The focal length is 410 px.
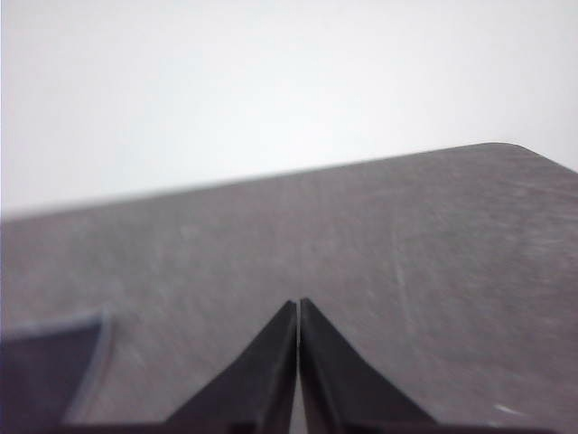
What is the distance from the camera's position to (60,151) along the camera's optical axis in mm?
704

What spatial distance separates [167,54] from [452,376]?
23.47 inches

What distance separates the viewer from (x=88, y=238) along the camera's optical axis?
589mm

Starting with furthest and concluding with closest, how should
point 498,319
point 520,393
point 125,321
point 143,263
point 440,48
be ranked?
point 440,48 → point 143,263 → point 125,321 → point 498,319 → point 520,393

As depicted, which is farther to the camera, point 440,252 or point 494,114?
point 494,114

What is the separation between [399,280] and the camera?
39.3 cm

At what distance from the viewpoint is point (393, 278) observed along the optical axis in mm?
397

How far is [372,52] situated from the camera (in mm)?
652

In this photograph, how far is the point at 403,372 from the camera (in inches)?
11.54

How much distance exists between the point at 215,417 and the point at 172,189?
71.2 centimetres

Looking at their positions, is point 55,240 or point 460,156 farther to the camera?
point 460,156

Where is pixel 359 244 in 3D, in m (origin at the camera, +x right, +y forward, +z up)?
(0.072, 0.465, -0.033)

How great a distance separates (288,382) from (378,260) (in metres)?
0.345

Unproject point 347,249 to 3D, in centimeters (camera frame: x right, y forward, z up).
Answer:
(5.7, 46.1, -3.8)

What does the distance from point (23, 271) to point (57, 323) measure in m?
0.165

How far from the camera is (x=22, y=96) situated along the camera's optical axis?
662mm

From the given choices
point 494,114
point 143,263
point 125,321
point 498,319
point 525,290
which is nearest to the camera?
point 498,319

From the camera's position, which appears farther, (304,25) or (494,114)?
(494,114)

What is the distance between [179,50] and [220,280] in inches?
15.67

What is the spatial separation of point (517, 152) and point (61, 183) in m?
0.782

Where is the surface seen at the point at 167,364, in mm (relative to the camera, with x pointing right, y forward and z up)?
(-105, 332, -120)

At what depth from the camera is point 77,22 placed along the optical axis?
0.615m

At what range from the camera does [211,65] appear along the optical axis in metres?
0.652
